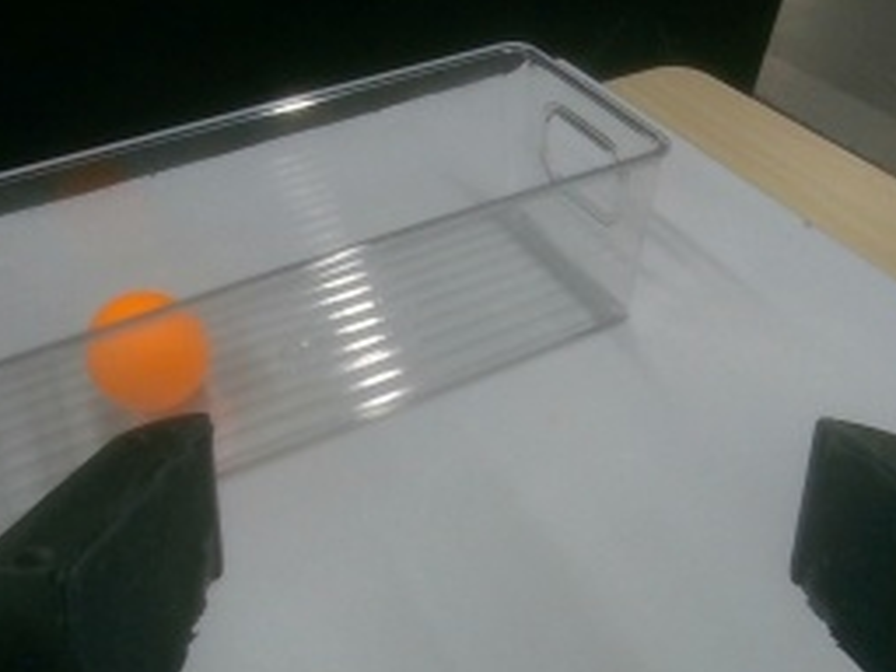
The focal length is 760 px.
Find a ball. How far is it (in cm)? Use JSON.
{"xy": [148, 351], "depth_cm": 20.9}
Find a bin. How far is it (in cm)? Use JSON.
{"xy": [432, 246], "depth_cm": 22.8}
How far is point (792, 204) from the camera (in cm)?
38.5
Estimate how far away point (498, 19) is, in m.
1.220
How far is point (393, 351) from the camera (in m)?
0.258
